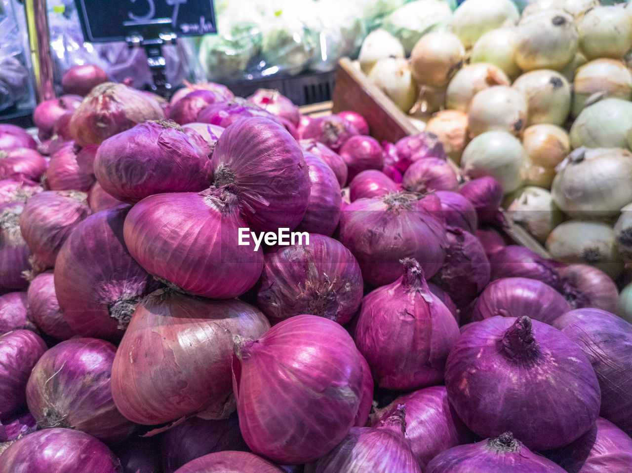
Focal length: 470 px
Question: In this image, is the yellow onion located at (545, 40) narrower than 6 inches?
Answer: Yep

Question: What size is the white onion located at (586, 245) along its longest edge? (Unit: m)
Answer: 0.076

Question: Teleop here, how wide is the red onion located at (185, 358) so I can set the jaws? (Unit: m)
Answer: 0.081

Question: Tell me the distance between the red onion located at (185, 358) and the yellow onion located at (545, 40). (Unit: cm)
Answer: 55.7

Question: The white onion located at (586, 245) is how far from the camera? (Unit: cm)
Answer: 45.5

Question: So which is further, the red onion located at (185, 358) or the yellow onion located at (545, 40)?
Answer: yellow onion

